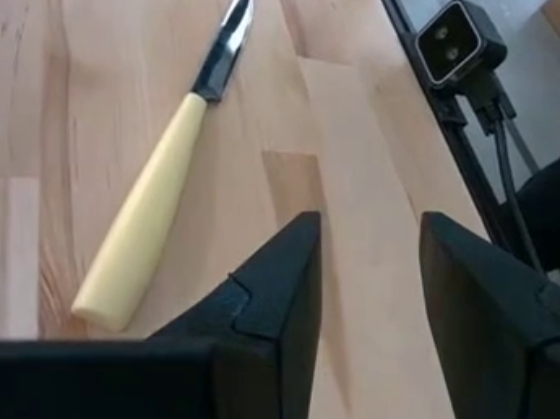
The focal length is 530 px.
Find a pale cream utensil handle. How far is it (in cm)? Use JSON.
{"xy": [119, 276], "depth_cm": 17.3}
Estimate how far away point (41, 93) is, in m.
0.211
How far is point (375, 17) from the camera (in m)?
0.379
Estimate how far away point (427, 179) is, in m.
0.300
